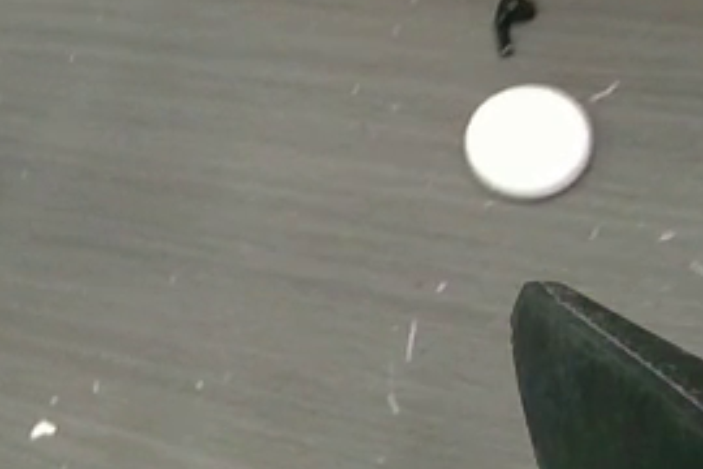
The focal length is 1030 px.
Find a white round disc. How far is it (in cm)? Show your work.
Pixel: (532, 134)
Edges: (467, 143), (592, 143)
Size in pixels = 592 − 467 = 125 px
True size ≈ 4.9 cm
Distance = focal length × true size ÷ size in pixels = 1030 × 4.9 ÷ 125 = 40.4 cm
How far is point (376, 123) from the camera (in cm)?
45.2
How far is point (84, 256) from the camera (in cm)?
45.6
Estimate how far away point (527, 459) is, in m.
0.358
